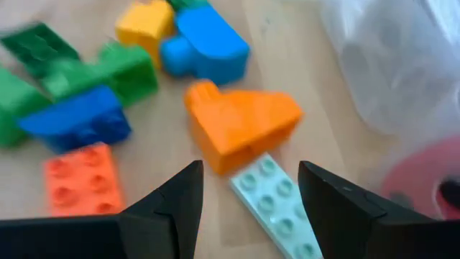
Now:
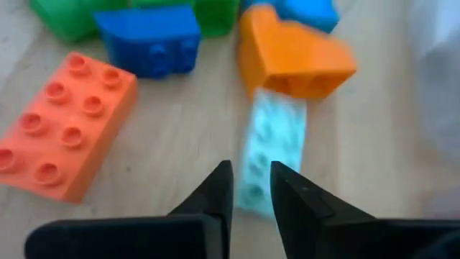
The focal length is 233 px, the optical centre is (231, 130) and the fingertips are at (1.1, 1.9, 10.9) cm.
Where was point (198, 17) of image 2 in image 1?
[116, 91]
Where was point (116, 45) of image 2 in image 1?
[50, 141]
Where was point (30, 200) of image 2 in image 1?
out of view
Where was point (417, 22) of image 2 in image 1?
[327, 18]
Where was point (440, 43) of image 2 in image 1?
[349, 39]
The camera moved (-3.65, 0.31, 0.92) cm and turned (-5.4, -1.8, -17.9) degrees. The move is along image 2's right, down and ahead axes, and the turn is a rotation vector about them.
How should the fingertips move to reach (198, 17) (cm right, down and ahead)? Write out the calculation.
In image 1: (116, 91)
Lens distortion: small
With the camera's turn undone = (116, 91) rotated by (5.4, 1.8, 17.9) degrees = (143, 36)
Shift in x = 143 - 198 = -55 px
Pixels from centre = 143 - 231 = -88 px
Depth = (focal length × move right - pixels from centre × move ahead) / shift = (233 × (-3.65) - (-88) × 0.92) / (-55) = (-850.45 - (-80.96)) / (-55) = -769.49 / (-55) = 14.0 cm
Right of the camera = (x - centre x) × depth / focal length = (198 - 231) × 14.0 / 233 = -2.0 cm
Down from the camera = (y - centre y) × depth / focal length = (17 - 130) × 14.0 / 233 = -6.8 cm
From the fingertips = (right, down, depth) - fingertips = (-2.0, -6.8, 14.0) - (1.1, 1.9, 10.9) = (-3.1, -8.7, 3.1) cm
Between the fingers? no
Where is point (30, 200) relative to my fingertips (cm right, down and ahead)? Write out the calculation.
In image 1: out of view, so can't triangulate
Depth by eye ≈ 10.5 cm
Right of the camera = (x - centre x) × depth / focal length = (30 - 231) × 10.5 / 233 = -9.1 cm
Down from the camera = (y - centre y) × depth / focal length = (200 - 130) × 10.5 / 233 = 3.2 cm
From the fingertips = (right, down, depth) - fingertips = (-9.1, 3.2, 10.5) - (1.1, 1.9, 10.9) = (-10.2, 1.3, -0.4) cm
Between the fingers? no
